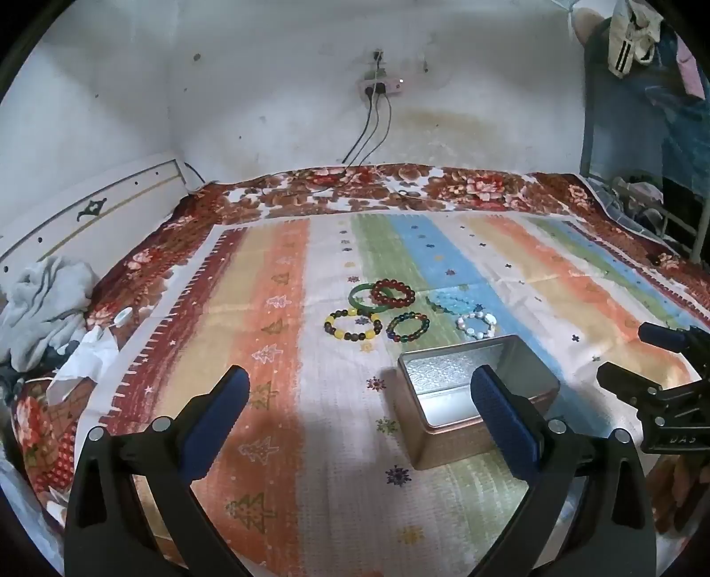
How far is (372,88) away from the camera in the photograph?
0.883 m

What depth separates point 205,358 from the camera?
0.330 metres

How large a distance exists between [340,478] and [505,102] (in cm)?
149.8

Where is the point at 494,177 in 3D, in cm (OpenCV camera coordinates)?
(57.8, -49.7, 99.8)

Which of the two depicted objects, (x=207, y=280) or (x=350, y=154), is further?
(x=350, y=154)

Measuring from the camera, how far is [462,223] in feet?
2.469

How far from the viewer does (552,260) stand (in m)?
0.564

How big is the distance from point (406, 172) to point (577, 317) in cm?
90.0

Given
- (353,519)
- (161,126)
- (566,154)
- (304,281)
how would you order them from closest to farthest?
(353,519), (304,281), (161,126), (566,154)

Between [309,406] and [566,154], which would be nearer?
[309,406]

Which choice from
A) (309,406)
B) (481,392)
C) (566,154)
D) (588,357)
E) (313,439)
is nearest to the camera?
(481,392)

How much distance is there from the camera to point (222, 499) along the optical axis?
0.556ft

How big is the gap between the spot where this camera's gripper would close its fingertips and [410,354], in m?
0.137

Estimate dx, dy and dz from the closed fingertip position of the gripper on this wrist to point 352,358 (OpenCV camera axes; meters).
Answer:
(-0.010, 0.048, 0.207)

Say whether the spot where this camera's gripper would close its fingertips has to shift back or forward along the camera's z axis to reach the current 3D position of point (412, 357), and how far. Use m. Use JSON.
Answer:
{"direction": "forward", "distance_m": 0.126}

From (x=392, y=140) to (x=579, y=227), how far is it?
0.890 meters

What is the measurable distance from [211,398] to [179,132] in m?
1.451

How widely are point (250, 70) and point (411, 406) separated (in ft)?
4.442

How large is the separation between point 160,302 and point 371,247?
0.478 metres

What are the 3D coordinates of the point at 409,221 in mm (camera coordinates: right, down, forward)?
(144, -207, 759)

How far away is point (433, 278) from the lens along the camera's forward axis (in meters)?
0.504

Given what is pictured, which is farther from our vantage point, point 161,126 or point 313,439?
point 161,126

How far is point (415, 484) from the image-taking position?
196mm

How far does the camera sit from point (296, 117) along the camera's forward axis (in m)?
0.990

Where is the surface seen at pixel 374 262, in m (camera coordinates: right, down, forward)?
(0.030, -0.064, 0.557)

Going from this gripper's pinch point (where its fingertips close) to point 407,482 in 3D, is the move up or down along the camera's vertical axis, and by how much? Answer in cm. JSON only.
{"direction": "down", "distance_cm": 13.4}

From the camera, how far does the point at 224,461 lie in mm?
204
